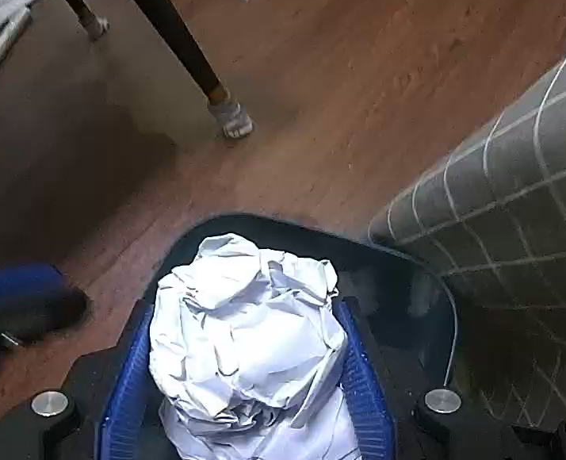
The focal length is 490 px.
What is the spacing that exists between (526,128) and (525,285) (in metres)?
0.09

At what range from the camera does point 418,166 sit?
716 millimetres

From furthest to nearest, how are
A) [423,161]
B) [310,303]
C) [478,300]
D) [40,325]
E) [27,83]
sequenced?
[27,83]
[423,161]
[478,300]
[40,325]
[310,303]

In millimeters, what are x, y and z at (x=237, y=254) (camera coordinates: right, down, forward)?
(-10, 6, 107)

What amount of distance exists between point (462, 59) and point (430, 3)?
185mm

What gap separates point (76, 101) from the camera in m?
0.92

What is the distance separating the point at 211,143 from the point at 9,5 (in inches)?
38.79

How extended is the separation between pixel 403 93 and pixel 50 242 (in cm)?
65.1

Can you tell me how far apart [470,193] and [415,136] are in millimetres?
540

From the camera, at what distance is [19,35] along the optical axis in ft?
3.73

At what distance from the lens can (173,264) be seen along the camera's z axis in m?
0.37

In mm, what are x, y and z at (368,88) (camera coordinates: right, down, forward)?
(150, -241, 807)

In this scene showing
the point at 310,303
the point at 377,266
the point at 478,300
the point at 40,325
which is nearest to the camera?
the point at 310,303

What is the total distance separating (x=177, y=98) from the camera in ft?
2.87

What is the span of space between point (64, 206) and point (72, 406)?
2.598 feet

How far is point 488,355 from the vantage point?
35.8cm

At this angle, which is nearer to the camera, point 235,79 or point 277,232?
point 277,232

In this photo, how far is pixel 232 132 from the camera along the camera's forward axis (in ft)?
2.56

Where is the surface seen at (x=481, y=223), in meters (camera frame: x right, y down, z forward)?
(0.102, -0.002, 0.236)

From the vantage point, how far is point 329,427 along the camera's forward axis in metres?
0.10

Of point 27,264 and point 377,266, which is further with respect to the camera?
point 27,264

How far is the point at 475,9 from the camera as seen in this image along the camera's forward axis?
87.3 centimetres

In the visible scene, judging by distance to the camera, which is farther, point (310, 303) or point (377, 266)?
point (377, 266)
